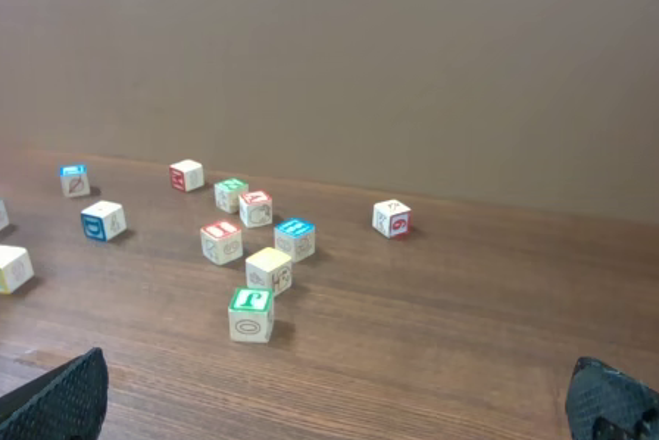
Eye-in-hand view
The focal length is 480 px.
Operator: hey, quick one: which side does the small wooden cube @ <5, 271> need to scoot toward to be centred horizontally in the picture?
Robot: right
Operator: Consider the red-faced cube @ <390, 212>. Is the yellow-faced cube @ <269, 264> to its right or its left in the image?
Robot: left
